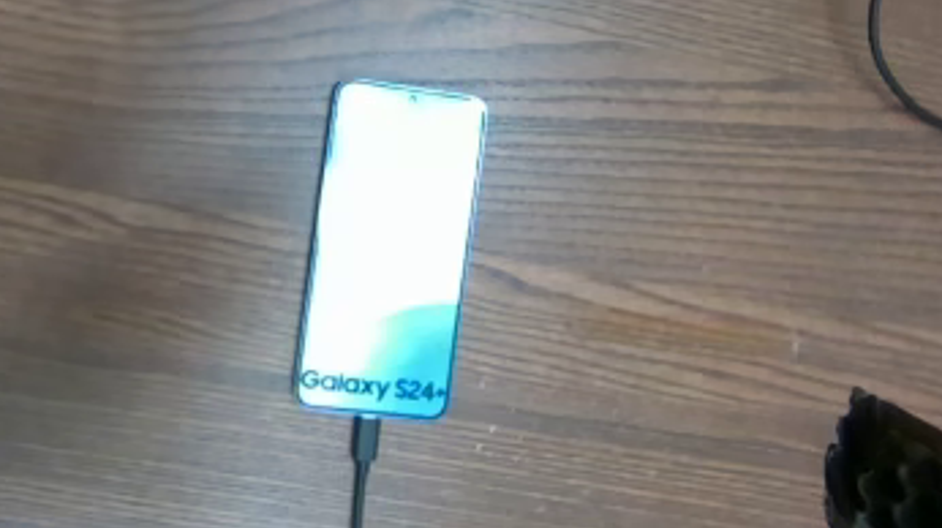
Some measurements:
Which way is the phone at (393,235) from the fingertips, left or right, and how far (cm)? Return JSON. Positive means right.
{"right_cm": 2}
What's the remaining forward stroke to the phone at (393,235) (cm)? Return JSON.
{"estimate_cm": 29}
